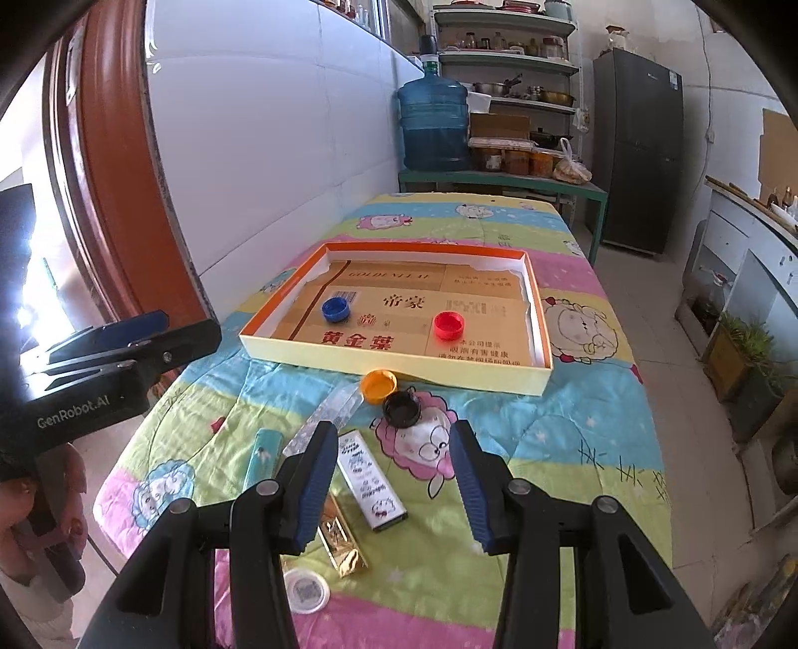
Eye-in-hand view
Considering only the image's vertical axis, to reach the white cap @ (308,591), which way does the black cap @ (400,406) need to move?
down
Is the width of the black cap @ (400,406) over 2.2 inches? Yes or no?
No.
Measured from the camera, is the white cap @ (308,591) farther or closer than the black cap @ (400,406)?
closer
